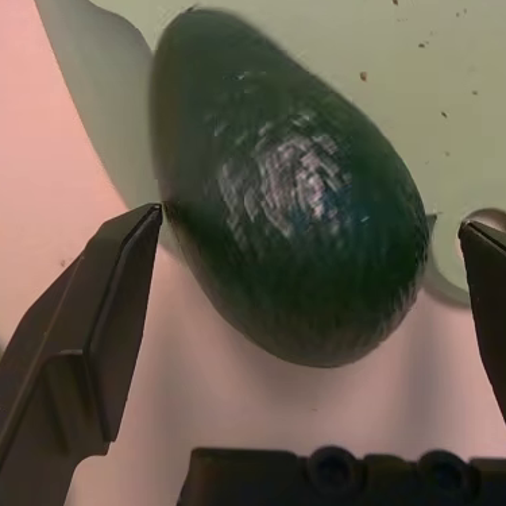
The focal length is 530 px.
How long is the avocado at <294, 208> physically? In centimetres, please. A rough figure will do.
I'd say 8cm.
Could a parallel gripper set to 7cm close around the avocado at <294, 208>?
yes
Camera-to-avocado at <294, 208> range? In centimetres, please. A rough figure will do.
Depth: 10cm.
